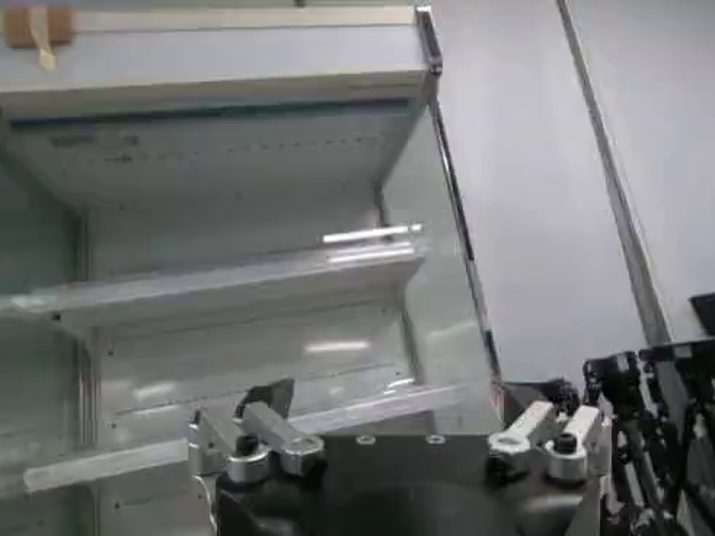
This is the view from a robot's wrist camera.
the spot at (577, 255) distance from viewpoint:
6.2 ft.
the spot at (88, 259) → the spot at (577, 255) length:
5.7 ft.
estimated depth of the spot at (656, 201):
6.7 ft.
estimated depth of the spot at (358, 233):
5.1 ft.
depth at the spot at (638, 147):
6.8 ft.
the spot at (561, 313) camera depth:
5.9 ft.
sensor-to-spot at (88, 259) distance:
4.5 ft.
